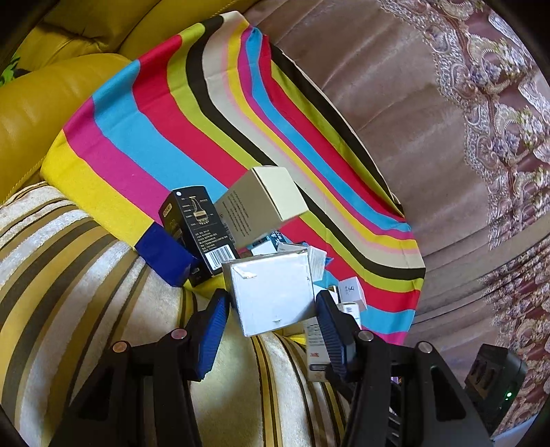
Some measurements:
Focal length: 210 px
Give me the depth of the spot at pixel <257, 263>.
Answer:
10.4 centimeters
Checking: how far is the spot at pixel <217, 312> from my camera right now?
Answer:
9.4 centimeters
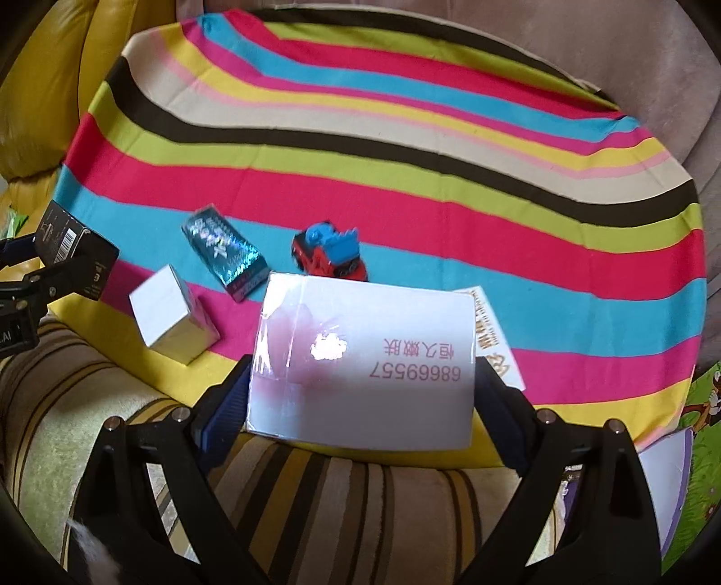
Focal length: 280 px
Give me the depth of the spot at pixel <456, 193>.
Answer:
25.0 centimeters
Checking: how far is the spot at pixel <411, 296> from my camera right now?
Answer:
10.6 centimeters
